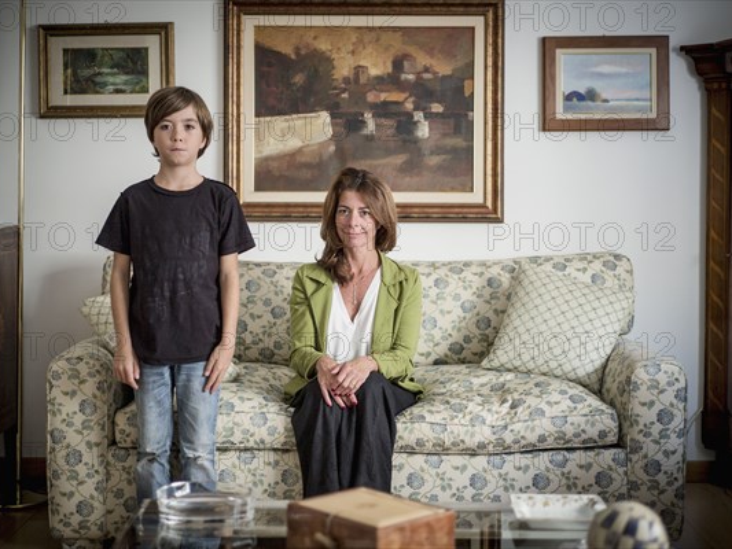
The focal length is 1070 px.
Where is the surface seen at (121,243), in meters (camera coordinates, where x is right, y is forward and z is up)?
(-0.65, 2.84, 0.08)

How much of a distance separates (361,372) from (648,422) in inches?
32.5

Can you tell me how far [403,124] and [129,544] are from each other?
7.39 feet

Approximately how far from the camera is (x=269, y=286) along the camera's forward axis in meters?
3.70

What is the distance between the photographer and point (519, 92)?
13.1 ft

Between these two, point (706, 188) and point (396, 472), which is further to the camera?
point (706, 188)

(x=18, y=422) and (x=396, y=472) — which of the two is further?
(x=18, y=422)

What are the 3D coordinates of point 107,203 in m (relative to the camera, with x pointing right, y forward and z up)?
(-0.97, 4.00, 0.26)

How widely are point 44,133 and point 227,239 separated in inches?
57.9

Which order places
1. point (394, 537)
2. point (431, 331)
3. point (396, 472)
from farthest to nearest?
point (431, 331), point (396, 472), point (394, 537)

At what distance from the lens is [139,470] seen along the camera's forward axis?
285 centimetres

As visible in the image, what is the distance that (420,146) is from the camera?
3983 millimetres

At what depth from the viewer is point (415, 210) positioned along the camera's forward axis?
3.99 metres

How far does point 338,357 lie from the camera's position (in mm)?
3155

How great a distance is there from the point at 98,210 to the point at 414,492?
5.63 ft

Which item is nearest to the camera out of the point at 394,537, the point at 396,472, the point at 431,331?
the point at 394,537

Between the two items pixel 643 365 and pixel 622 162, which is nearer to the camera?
pixel 643 365

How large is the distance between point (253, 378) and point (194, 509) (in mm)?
1188

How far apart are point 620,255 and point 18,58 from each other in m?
2.32

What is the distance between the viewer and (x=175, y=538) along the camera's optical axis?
6.87 ft

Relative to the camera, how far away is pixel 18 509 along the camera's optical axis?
3.58 meters

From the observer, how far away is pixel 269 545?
2.07m

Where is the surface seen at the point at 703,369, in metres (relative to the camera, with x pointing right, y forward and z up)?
(1.27, 4.05, -0.36)
